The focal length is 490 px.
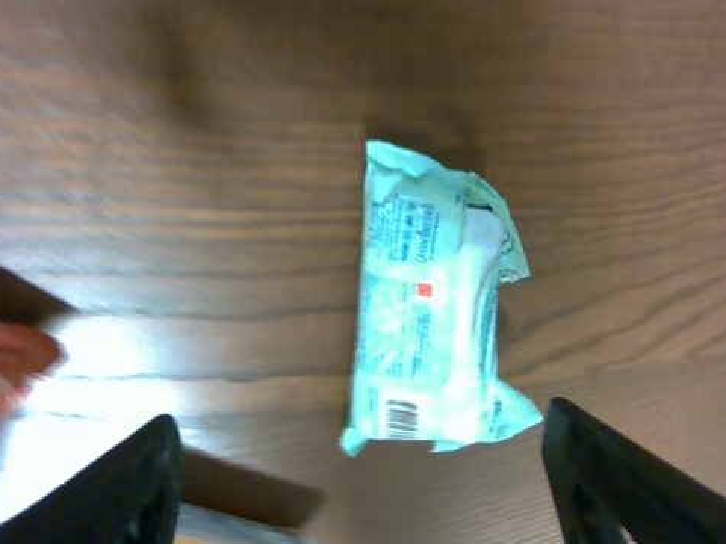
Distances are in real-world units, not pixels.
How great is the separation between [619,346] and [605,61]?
150mm

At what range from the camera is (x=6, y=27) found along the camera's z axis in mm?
130

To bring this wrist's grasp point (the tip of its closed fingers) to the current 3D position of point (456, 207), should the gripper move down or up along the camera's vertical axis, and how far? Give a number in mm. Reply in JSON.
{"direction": "up", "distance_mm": 56}

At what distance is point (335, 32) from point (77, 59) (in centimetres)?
8.0

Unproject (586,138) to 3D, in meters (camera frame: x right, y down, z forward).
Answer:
(0.099, -0.059, 0.219)

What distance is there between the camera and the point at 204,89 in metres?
0.154

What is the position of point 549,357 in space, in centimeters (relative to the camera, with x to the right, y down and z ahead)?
(9.5, 4.4, 25.3)

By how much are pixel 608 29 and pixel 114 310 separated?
22.3 cm

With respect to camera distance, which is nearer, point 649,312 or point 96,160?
point 96,160

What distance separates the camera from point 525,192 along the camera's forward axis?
0.705 feet

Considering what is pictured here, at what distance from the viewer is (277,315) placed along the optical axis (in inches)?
7.37

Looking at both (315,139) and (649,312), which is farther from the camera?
(649,312)

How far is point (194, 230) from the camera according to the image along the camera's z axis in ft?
0.543

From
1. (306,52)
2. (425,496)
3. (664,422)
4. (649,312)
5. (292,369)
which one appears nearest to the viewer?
(306,52)

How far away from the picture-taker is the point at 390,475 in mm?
236

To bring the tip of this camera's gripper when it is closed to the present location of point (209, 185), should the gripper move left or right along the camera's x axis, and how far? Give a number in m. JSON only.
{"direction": "left", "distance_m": 0.049}

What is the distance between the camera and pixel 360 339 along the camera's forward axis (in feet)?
0.606

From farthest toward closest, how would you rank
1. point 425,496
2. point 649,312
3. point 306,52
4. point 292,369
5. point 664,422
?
1. point 664,422
2. point 649,312
3. point 425,496
4. point 292,369
5. point 306,52

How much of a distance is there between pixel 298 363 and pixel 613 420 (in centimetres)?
20.4

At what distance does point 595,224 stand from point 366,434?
146mm

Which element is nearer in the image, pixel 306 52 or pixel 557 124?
pixel 306 52

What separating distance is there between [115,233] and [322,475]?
0.136 meters

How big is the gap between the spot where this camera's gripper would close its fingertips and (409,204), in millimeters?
95

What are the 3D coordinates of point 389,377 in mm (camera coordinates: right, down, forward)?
(10, 39, 183)

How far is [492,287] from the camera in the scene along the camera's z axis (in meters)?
0.179

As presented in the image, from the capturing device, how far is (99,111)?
5.67 inches

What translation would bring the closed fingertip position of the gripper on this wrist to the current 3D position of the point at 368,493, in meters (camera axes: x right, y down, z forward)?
(0.005, 0.071, 0.139)
